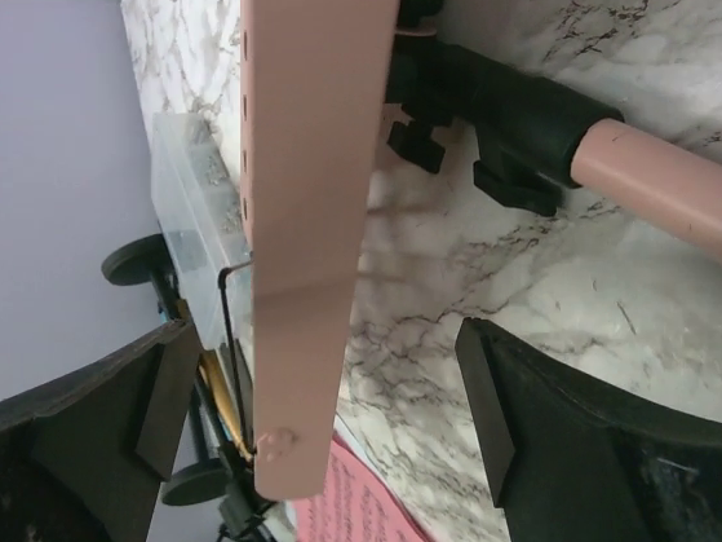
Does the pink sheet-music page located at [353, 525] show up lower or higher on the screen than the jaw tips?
The pink sheet-music page located at [353, 525] is lower in the image.
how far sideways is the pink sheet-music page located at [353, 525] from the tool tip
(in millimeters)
For the pink sheet-music page located at [353, 525]: 10 mm to the right.
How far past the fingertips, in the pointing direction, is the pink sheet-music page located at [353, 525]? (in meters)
About 0.018 m along the axis.
